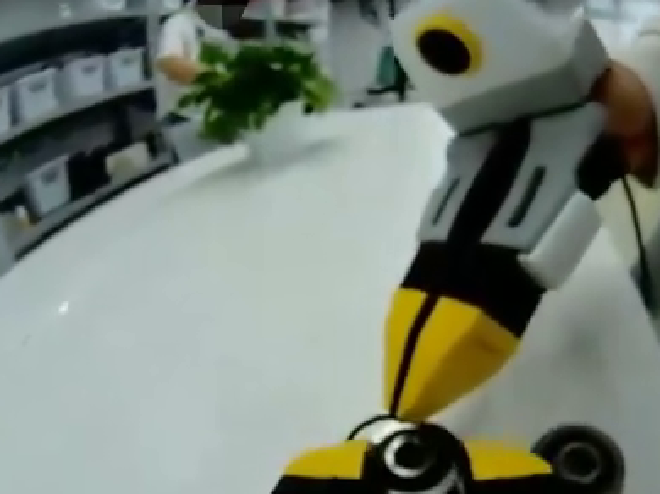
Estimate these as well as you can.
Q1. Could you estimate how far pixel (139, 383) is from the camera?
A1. 8.6 inches

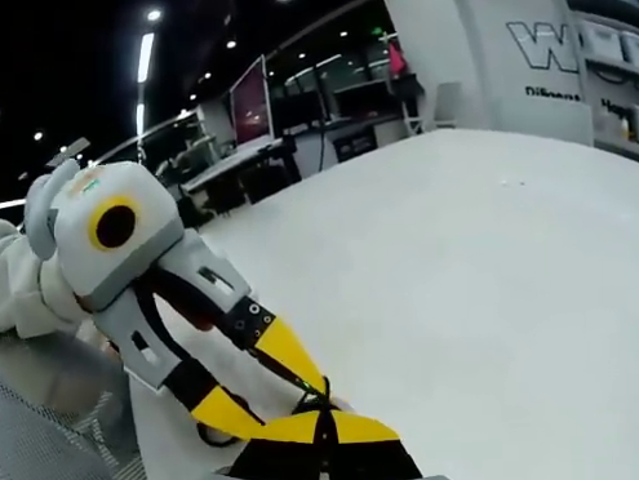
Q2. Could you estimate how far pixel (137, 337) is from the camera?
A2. 4.6 inches

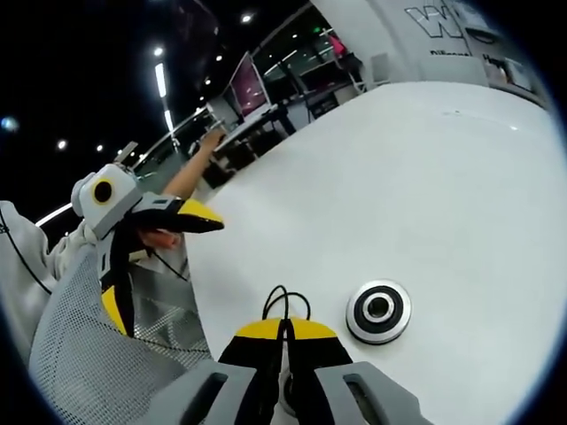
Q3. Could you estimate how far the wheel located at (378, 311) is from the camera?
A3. 3.7 inches

